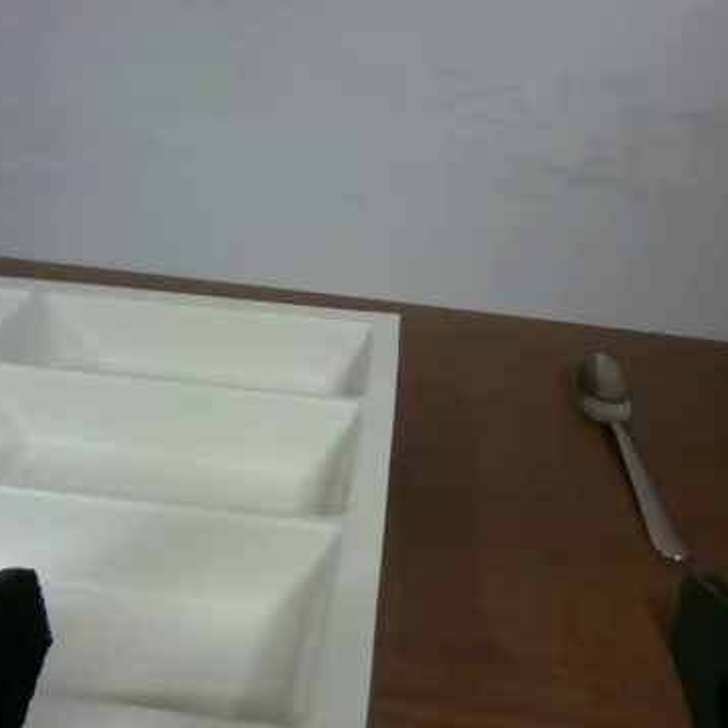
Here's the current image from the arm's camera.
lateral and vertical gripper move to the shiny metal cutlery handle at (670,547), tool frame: 17cm to the right, then 17cm down
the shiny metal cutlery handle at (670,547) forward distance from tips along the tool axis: 21cm
